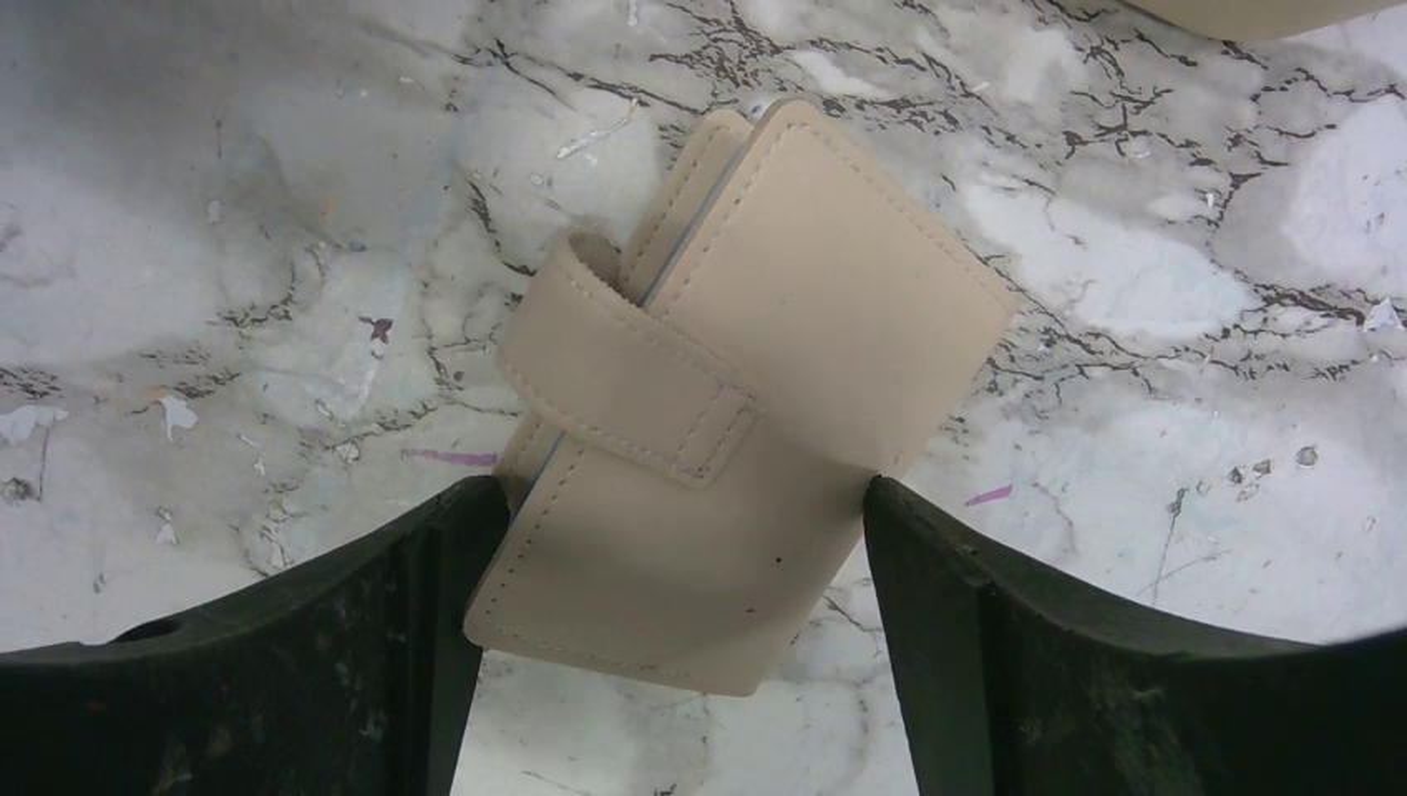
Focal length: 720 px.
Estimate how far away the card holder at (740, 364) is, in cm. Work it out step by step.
Physical size ≈ 10.7 cm
Opposite edges: (522, 654), (872, 162)
Size in pixels = √((872 - 522)² + (654 - 162)²) = 604 px
Distance from the camera = focal length · physical size / size in pixels = 720 · 10.7 / 604 = 12.8 cm
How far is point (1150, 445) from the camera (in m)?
0.17
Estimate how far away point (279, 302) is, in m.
0.15
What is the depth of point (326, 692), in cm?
8.1
